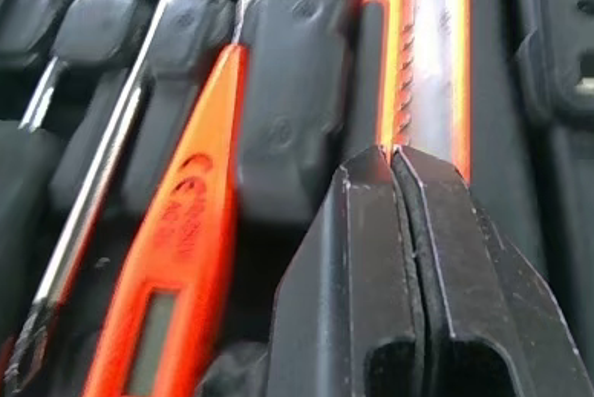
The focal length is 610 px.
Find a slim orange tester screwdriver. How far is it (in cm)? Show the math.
Pixel: (166, 290)
Edge pixels: (125, 266), (226, 299)
Apparent size = √((226 − 125)² + (299 − 266)²) = 106 px
Real size ≈ 1.8 cm
Depth = focal length × real size ÷ apparent size = 610 × 1.8 ÷ 106 = 10.4 cm
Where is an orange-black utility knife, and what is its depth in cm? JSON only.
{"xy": [424, 28], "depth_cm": 12.4}
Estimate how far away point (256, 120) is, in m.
0.114
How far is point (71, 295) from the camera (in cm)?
11.1
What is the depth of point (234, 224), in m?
0.110
